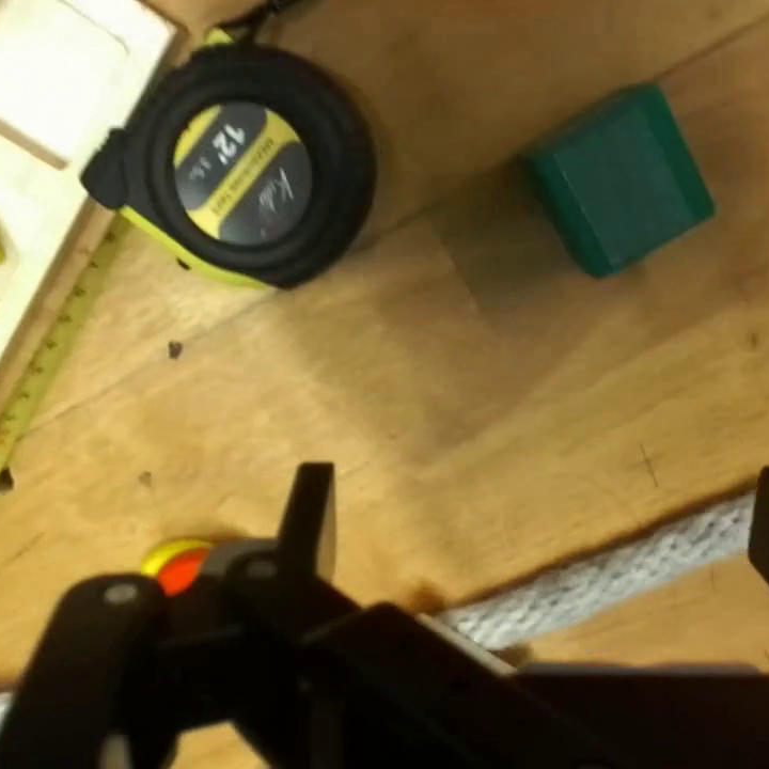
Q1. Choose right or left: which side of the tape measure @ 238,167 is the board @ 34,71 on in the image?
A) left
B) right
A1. A

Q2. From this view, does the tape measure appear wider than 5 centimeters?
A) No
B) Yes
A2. B

